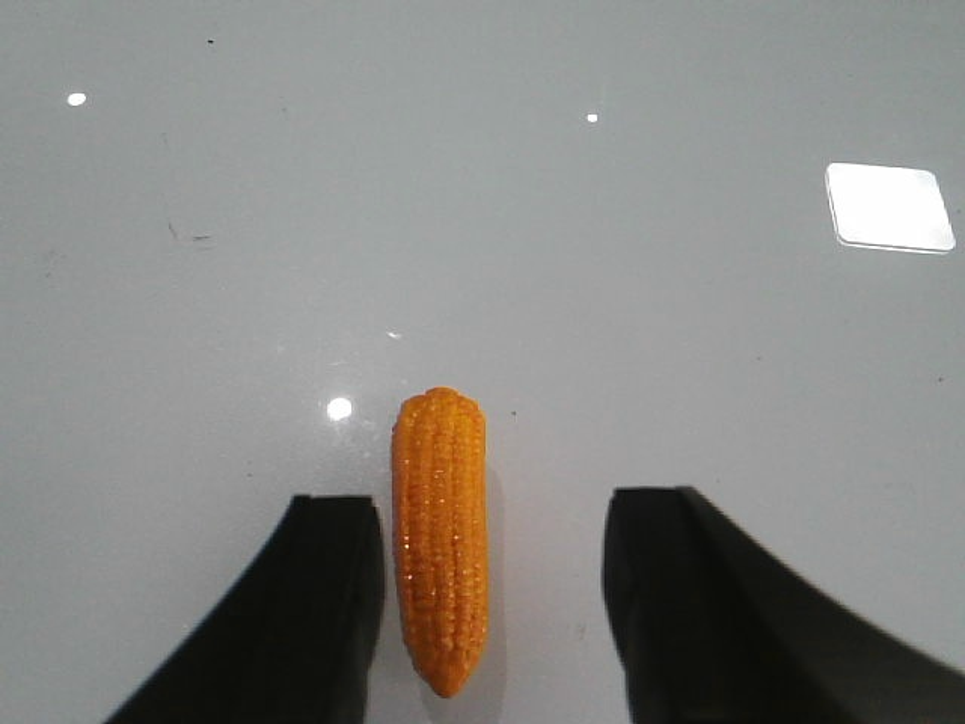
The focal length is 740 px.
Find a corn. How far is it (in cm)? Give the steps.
Pixel: (441, 429)
Edge pixels: (437, 388), (443, 695)
Size in the image = √((443 − 437)² + (695 − 388)²) = 307 px
Physical size ≈ 13.6 cm
Depth = focal length × physical size / size in the image = 740 × 13.6 / 307 = 32.8 cm
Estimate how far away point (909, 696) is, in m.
0.065
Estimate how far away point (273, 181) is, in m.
0.510
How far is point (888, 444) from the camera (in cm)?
39.1
